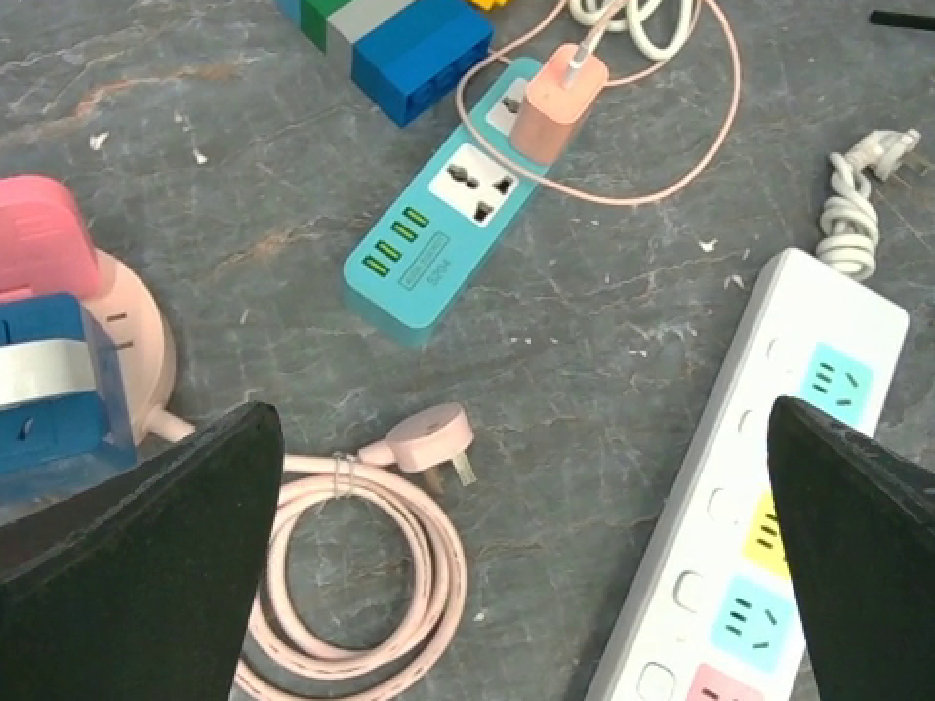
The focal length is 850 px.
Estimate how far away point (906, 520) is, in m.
0.095
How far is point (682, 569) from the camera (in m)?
0.376
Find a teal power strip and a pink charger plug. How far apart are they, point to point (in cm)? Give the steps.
Teal power strip: pixel (444, 219), depth ~ 40.1 cm
Pink charger plug: pixel (557, 102), depth ~ 38.6 cm
Difference in the image plane ~ 7.4 cm
Depth difference = 40.1 - 38.6 = 1.5 cm
Straight-line distance = sqrt(difference in the image plane**2 + depth difference**2) = sqrt(7.4**2 + 1.5**2) = 7.6 cm
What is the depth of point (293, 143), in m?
0.429
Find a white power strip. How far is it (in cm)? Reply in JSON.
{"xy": [748, 571], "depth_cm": 38.3}
